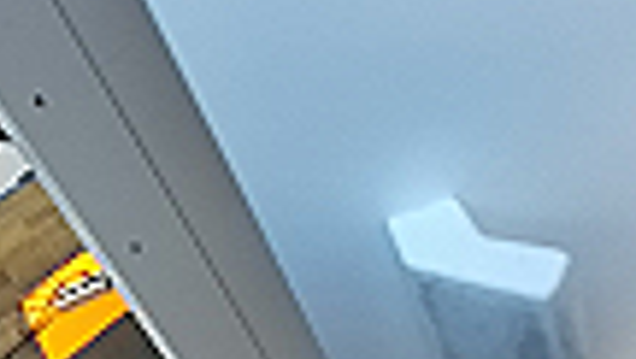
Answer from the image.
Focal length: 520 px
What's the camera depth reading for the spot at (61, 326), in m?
about 1.89 m
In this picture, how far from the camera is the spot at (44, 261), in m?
about 2.33 m
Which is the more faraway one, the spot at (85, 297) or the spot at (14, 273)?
the spot at (14, 273)
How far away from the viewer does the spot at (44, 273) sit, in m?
about 2.25 m
